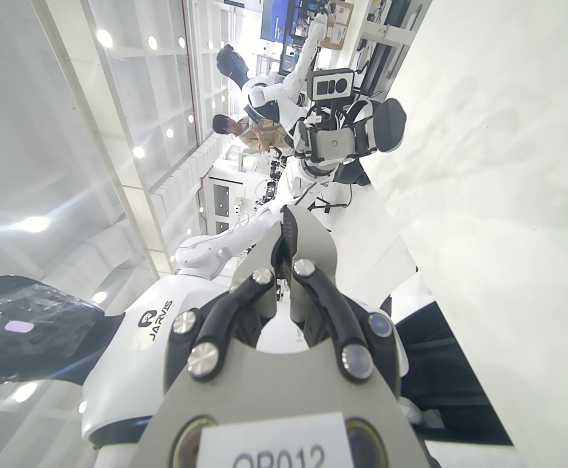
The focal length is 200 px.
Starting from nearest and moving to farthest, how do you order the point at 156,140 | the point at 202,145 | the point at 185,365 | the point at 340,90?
the point at 185,365 < the point at 340,90 < the point at 156,140 < the point at 202,145

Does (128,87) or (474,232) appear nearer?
(474,232)

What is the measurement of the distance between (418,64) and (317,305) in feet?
1.695

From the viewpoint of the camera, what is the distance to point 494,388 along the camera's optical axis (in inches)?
7.66

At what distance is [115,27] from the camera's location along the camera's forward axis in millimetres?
2854

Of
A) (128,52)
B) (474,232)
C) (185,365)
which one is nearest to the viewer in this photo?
(185,365)

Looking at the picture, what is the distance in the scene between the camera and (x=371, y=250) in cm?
177.5

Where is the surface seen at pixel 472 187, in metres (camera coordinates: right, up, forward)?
(0.225, 0.041, 0.253)

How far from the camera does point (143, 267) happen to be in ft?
14.444

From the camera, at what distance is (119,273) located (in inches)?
160.37

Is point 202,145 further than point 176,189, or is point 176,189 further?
point 202,145

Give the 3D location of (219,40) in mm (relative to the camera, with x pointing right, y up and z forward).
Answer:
(-1769, 4086, 4501)

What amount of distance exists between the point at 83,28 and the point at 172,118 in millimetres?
1894

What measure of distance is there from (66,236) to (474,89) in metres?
4.593

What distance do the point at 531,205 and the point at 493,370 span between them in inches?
6.66

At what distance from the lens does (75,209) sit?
118.40 inches

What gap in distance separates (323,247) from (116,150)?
14.480ft

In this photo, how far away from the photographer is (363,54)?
2059 millimetres

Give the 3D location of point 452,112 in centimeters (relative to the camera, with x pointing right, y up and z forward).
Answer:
(23.5, 16.3, 29.9)

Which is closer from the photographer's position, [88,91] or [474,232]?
[474,232]

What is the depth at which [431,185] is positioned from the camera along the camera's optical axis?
1.052 feet

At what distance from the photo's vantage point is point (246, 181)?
5.191m

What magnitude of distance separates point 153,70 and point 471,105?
508.7cm
